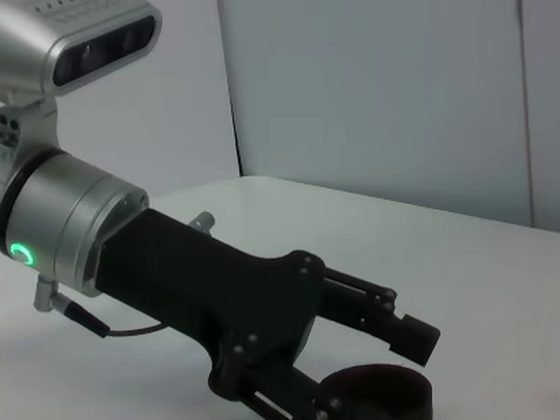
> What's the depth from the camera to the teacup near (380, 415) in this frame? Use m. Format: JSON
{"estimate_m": 0.339}
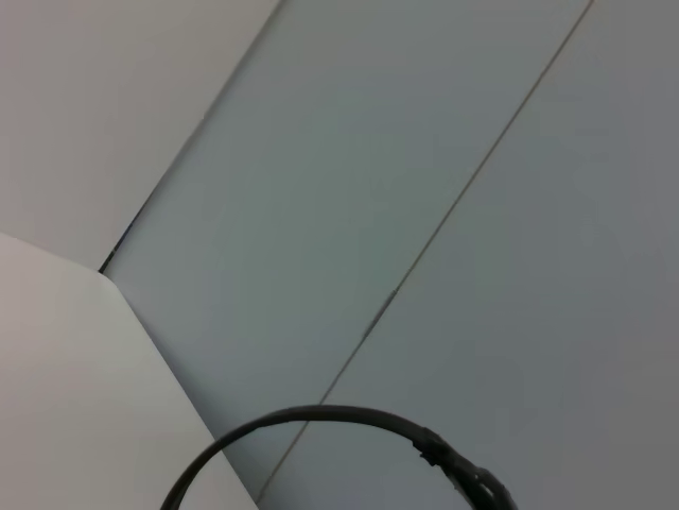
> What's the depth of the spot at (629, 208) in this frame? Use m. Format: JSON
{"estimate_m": 0.424}
